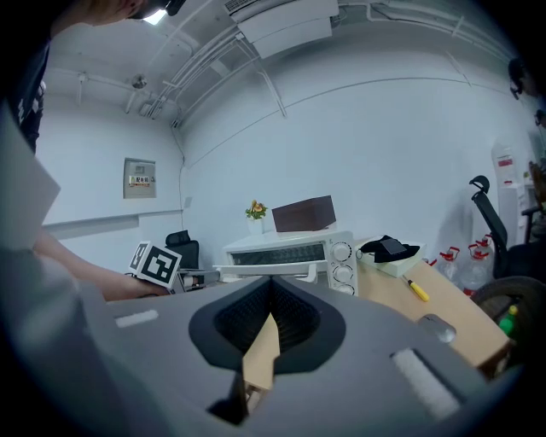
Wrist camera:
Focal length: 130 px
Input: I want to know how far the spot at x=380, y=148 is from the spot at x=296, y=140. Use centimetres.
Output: 73.5 cm
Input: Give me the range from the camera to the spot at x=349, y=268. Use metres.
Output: 0.297 m
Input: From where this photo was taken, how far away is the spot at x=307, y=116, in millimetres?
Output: 1024 mm
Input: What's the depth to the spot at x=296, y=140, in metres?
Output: 1.091 m
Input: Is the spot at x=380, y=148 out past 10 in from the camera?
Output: yes
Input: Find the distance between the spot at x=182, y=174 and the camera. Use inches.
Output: 67.8 in
